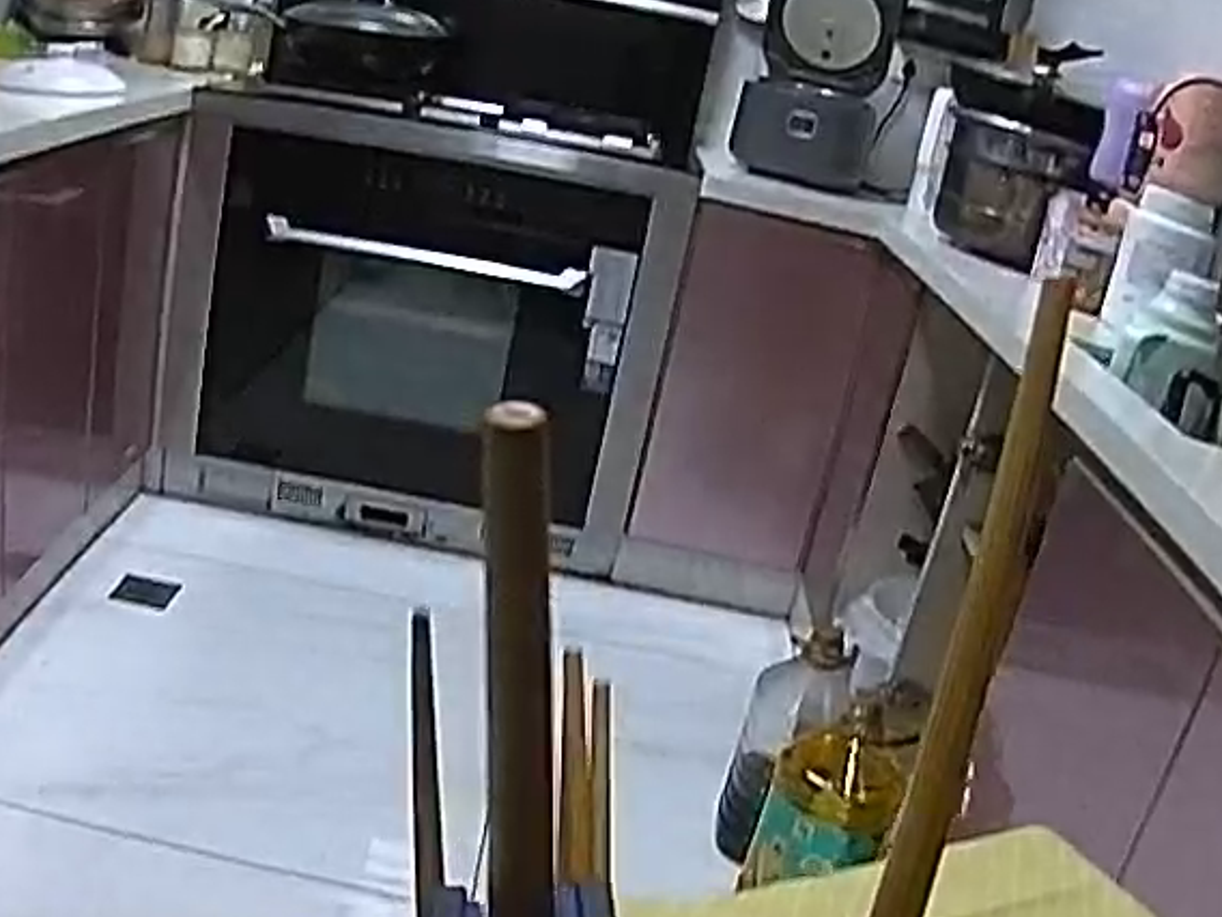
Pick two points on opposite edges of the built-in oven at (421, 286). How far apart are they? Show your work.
Physical span ≈ 77.0 cm
Edge pixels: (379, 530), (450, 125)
Span in pixels = sqrt((450 - 379)^2 + (530 - 125)^2) = 411 px
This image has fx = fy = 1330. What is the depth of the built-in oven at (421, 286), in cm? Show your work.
Depth = focal length * physical span / span in pixels = 1330 * 77.0 / 411 = 249.2 cm
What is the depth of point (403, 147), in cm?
221.2
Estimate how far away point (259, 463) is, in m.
2.504
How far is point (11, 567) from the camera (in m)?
1.889
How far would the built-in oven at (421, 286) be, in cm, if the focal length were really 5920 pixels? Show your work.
Depth = focal length * physical span / span in pixels = 5920 * 77.0 / 411 = 1109.1 cm
